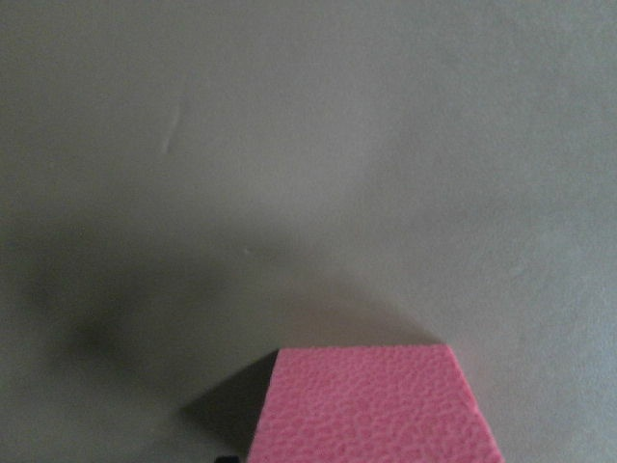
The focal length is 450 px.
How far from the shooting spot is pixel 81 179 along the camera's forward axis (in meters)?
0.155

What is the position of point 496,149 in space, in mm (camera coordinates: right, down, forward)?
(60, -26, 142)

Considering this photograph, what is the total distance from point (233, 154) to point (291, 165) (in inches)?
0.78

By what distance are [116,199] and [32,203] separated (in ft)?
0.102

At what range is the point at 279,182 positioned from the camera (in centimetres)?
15.0

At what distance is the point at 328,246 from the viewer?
0.153 metres

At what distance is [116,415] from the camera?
0.574 ft

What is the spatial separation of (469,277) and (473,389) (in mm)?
43

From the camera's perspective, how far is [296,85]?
0.143 metres

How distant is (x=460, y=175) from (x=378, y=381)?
0.231 feet

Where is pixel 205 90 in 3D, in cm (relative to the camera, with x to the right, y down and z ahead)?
(-3.4, -4.5, 14.5)

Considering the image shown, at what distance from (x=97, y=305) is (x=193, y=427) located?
60 mm

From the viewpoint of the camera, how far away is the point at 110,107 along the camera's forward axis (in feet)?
0.487

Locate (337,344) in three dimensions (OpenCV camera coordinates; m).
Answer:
(0.010, 0.042, 0.161)

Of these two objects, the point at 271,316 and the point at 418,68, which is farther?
the point at 271,316

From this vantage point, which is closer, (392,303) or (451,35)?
(451,35)

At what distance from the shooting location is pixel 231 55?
14.2cm

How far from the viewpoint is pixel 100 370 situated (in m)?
0.171

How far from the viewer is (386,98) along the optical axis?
0.141 m

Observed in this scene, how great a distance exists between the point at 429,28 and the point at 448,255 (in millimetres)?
72
